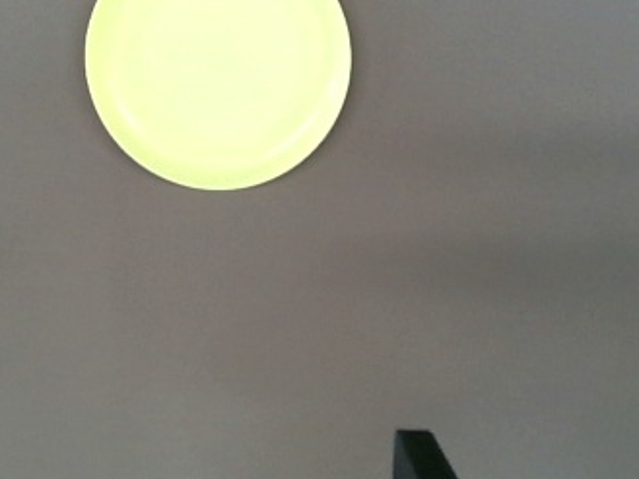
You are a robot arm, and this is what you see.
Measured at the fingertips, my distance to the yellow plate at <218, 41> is 40.0 cm.
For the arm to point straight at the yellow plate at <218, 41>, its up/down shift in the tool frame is 11.1 cm up.
